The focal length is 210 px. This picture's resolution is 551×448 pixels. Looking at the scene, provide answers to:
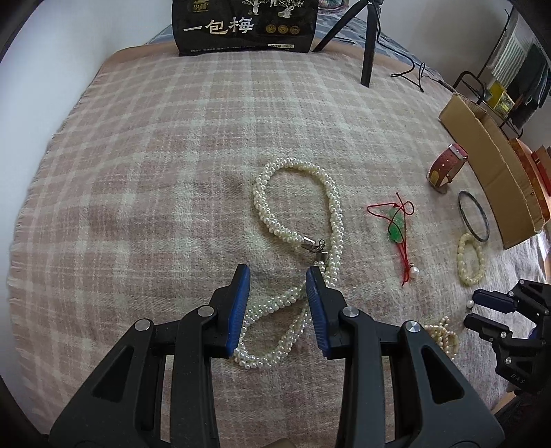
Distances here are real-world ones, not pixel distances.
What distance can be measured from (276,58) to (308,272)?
0.317m

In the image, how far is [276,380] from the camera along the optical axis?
4.02 inches

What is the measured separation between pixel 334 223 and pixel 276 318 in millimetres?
76

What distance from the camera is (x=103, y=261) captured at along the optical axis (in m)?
0.115

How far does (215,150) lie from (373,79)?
12.00 inches

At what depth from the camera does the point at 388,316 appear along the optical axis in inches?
4.91

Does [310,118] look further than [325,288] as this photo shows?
Yes

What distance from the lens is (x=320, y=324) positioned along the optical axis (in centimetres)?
7.7

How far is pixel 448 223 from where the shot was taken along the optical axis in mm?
166

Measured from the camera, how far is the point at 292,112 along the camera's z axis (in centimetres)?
20.0

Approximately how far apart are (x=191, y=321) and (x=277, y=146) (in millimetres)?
150

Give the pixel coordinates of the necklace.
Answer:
(295, 206)

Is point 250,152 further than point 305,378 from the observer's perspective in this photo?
Yes

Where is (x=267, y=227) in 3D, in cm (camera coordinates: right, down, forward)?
(-0.6, 0.6, 14.3)

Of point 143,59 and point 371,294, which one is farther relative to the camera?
point 143,59

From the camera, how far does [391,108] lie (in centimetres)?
24.0

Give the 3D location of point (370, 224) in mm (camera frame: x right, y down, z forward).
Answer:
(73, 5, 154)

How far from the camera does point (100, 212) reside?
129 millimetres
